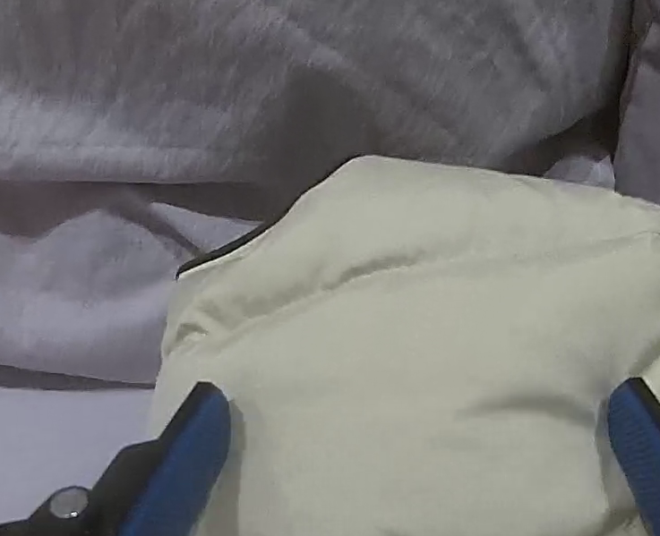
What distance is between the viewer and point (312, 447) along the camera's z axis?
114mm

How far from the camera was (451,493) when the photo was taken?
10.1 centimetres

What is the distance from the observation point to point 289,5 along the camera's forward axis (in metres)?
0.176

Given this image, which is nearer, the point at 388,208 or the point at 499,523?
the point at 499,523

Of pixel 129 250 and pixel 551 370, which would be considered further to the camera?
pixel 129 250

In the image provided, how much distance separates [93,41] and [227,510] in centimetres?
17.4

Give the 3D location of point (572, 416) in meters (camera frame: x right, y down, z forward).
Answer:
(0.051, 0.033, 0.107)

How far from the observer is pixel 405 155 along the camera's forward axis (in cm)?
21.4

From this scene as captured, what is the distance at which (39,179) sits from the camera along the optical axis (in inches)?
8.72

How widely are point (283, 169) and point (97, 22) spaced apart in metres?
0.097

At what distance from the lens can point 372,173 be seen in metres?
0.149

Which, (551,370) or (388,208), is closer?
(551,370)

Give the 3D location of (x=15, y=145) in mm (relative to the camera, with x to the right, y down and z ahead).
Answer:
(-142, -52, 211)

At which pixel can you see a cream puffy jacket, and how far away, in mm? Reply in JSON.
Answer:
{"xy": [423, 290], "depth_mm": 126}

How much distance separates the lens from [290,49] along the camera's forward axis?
0.605 ft

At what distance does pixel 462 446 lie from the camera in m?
0.106

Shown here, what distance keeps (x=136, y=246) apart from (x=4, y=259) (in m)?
0.078

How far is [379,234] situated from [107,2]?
139 mm
